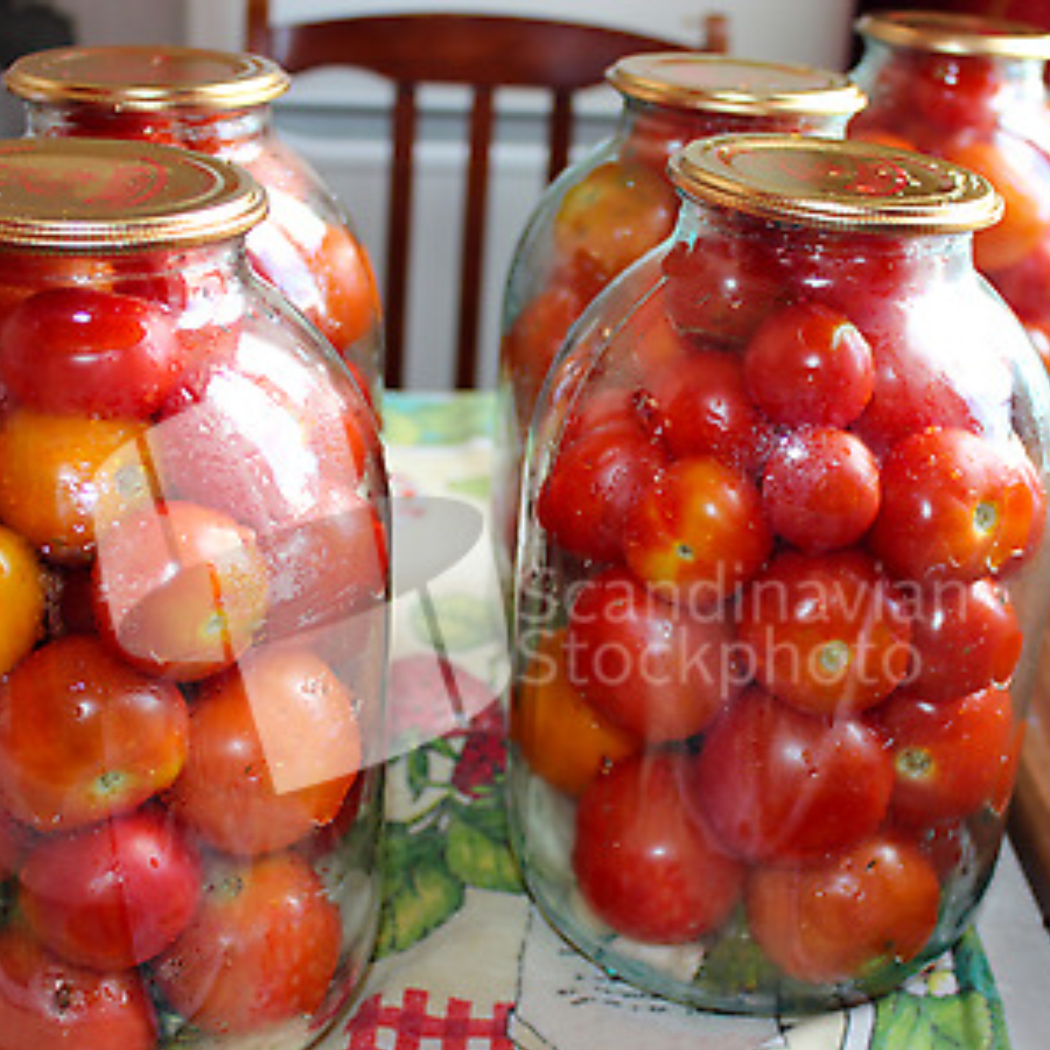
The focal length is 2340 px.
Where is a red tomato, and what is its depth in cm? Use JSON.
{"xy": [789, 782], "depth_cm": 61.2}
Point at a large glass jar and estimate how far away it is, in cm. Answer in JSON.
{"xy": [89, 638], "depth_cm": 55.9}
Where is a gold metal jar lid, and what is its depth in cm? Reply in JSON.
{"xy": [71, 197], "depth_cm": 56.0}
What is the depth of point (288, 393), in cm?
60.3
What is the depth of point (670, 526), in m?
0.604
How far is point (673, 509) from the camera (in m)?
0.603
